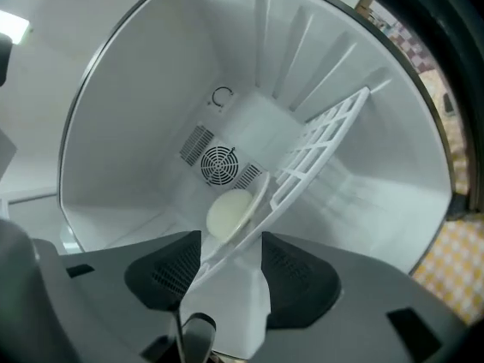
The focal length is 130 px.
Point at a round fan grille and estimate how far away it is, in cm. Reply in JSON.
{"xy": [216, 163], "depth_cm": 27.4}
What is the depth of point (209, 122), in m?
0.272
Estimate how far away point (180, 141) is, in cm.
28.9
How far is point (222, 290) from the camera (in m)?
0.205
